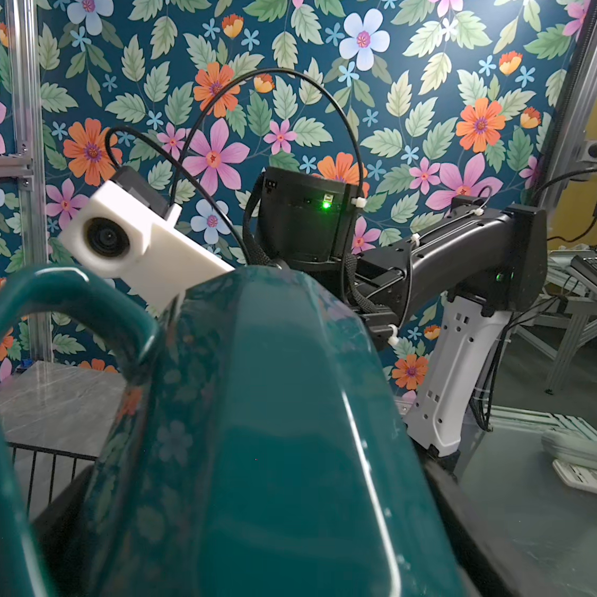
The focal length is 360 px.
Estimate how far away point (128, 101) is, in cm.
68.7
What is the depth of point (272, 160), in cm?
70.3
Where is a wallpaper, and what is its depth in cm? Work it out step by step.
Location: (438, 47)
Endpoints: (42, 106), (552, 106)
Apparent size = 552 − 42 = 510 px
Real size ≈ 97.3 cm
Depth = focal length × real size ÷ apparent size = 360 × 97.3 ÷ 510 = 68.7 cm
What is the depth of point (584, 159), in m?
0.664
